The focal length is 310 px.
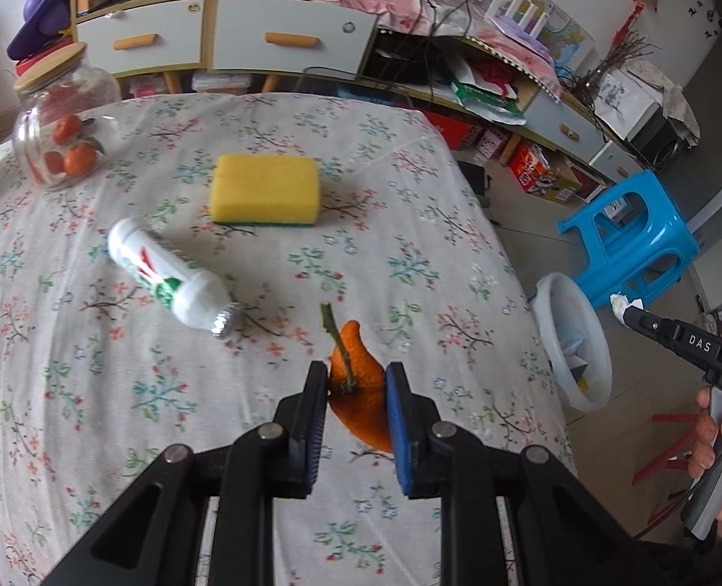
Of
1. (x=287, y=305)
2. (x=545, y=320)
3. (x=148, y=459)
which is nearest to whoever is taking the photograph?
(x=148, y=459)

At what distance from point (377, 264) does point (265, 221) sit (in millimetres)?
98

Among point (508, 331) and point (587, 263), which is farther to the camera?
point (587, 263)

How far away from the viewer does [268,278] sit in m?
0.221

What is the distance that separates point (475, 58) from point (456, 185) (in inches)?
30.89

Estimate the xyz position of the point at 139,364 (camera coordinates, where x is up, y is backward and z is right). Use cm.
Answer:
(-4.7, -16.3, -14.5)

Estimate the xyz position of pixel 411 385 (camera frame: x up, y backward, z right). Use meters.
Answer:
(-0.066, -0.214, 0.037)

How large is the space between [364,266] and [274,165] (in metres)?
0.112

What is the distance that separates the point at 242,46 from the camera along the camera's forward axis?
51.2cm

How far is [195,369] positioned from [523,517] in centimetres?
19.1

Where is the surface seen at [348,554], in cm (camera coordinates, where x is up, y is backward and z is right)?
(-16.6, -14.5, -0.7)

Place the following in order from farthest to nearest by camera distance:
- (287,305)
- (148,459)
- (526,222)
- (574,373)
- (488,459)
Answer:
(526,222)
(574,373)
(287,305)
(148,459)
(488,459)

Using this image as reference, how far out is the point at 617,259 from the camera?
72.4cm

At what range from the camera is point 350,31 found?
528 mm

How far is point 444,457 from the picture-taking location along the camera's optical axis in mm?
69

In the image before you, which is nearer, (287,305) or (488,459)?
(488,459)

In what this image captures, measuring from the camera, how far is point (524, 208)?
969mm

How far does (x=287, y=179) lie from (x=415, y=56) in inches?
26.64

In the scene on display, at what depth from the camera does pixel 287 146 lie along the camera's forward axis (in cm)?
29.1

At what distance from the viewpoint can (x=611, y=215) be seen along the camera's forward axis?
130.6cm

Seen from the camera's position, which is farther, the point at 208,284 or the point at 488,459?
the point at 208,284

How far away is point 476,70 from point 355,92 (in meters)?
0.417

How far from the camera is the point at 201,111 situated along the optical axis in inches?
10.98
